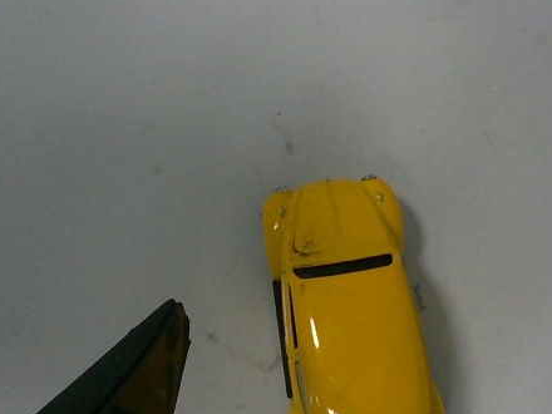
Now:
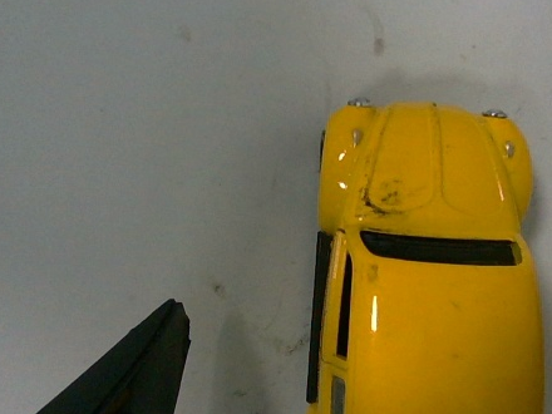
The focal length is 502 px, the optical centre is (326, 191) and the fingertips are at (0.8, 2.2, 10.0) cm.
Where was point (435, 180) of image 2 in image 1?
[335, 226]
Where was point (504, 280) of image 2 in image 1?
[383, 275]
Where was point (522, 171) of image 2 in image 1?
[391, 209]
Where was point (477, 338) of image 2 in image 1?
[373, 313]
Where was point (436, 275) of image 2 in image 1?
[341, 281]
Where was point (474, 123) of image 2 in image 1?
[355, 186]
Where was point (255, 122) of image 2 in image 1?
[215, 218]
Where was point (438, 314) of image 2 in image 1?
[346, 304]
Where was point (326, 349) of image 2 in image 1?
[289, 352]
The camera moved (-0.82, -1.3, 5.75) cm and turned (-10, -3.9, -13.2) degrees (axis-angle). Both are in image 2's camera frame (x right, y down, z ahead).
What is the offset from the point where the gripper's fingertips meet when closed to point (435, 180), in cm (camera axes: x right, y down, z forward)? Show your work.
Same point in image 1: (335, 226)
Lens distortion: small
Without the rotation = (335, 226) rotated by (10, 3.9, 13.2) degrees = (371, 144)
Shift in x = 371 − 435 = -64 px
Pixels from centre = 371 − 326 = 45 px
Depth = (focal length × move right − pixels from centre × move ahead) / shift = (502 × (-0.82) − 45 × 5.75) / (-64) = (-411.64 − 258.75) / (-64) = -670.39 / (-64) = 10.5 cm
Right of the camera = (x − centre x) × depth / focal length = (435 − 326) × 10.5 / 502 = 2.3 cm
Down from the camera = (y − centre y) × depth / focal length = (180 − 191) × 10.5 / 502 = -0.2 cm
From the fingertips = (right, down, depth) − fingertips = (2.3, -0.2, 10.5) − (0.8, 2.2, 10.0) = (1.5, -2.4, 0.5) cm
Would the fingertips close on that exact spot? no
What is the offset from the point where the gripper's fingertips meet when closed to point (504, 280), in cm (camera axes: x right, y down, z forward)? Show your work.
Same point in image 1: (383, 275)
Lens distortion: small
Without the rotation = (383, 275) rotated by (10, 3.9, 13.2) degrees = (406, 202)
Shift in x = 406 − 504 = -98 px
Pixels from centre = 406 − 326 = 80 px
Depth = (focal length × move right − pixels from centre × move ahead) / shift = (502 × (-0.82) − 80 × 5.75) / (-98) = (-411.64 − 460) / (-98) = -871.64 / (-98) = 8.9 cm
Right of the camera = (x − centre x) × depth / focal length = (504 − 326) × 8.9 / 502 = 3.2 cm
Down from the camera = (y − centre y) × depth / focal length = (280 − 191) × 8.9 / 502 = 1.6 cm
From the fingertips = (right, down, depth) − fingertips = (3.2, 1.6, 8.9) − (0.8, 2.2, 10.0) = (2.4, -0.6, -1.1) cm
Would the fingertips close on that exact spot? maybe
